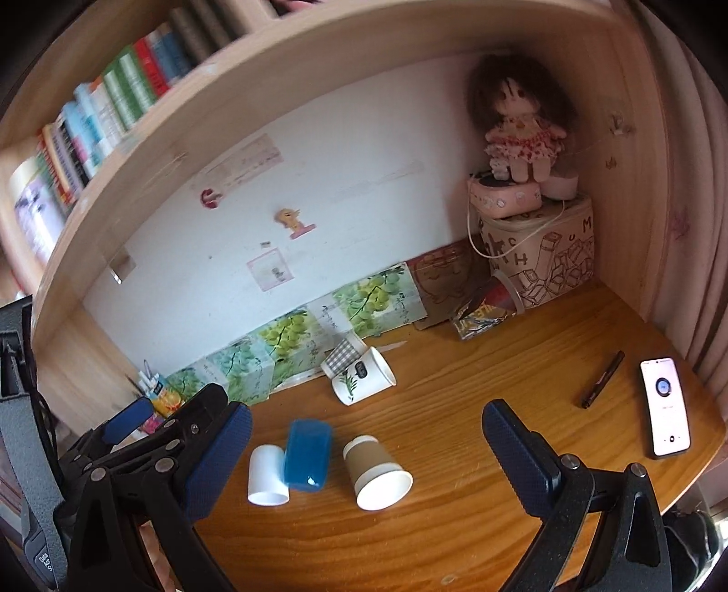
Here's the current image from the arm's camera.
Input: Give the depth of the brown paper cup at (376, 472) relative to the camera.
Output: Estimated at 29.1 cm.
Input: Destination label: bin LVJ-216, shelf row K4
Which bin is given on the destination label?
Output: The bin is LVJ-216.
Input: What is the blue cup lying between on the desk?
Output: The blue cup is between a small white cup and a brown and white paper cup.
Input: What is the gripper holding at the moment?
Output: The gripper isn't holding anything; its jaws are open.
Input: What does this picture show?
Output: It shows a wooden desk with several cups, a pen and a phone on it, a doll and books around it, and black gripper parts in the foreground.
